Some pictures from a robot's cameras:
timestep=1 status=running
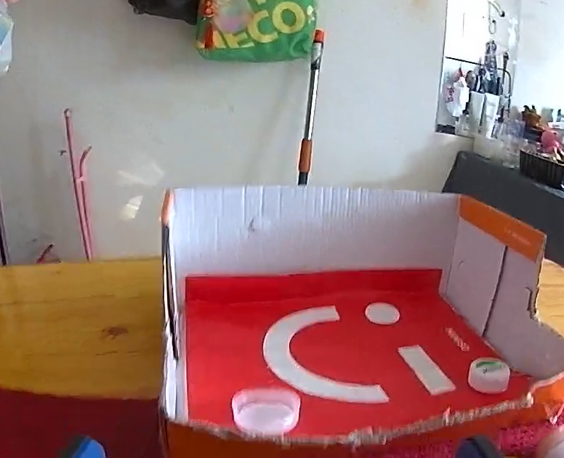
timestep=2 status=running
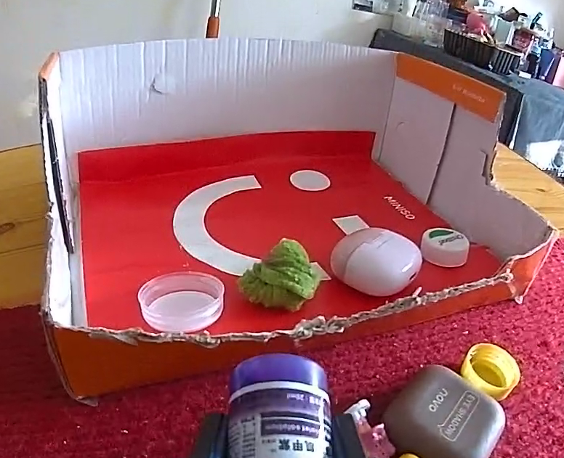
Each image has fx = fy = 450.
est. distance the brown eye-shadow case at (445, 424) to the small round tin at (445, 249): 131 mm
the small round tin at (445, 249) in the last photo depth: 267 mm
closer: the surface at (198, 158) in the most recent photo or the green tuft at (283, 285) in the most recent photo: the green tuft at (283, 285) in the most recent photo
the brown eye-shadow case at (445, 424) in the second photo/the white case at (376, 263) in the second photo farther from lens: the white case
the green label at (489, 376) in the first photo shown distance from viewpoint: 286 mm
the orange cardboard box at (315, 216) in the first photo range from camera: 411 mm
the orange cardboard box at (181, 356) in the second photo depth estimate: 164 mm
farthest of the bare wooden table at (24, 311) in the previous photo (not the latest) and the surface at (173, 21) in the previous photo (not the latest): the surface at (173, 21) in the previous photo (not the latest)
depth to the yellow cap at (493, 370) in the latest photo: 201 mm
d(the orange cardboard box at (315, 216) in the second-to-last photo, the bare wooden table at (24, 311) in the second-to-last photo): 302 mm
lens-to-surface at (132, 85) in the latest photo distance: 308 mm
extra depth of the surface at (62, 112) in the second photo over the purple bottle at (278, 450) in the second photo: 197 mm
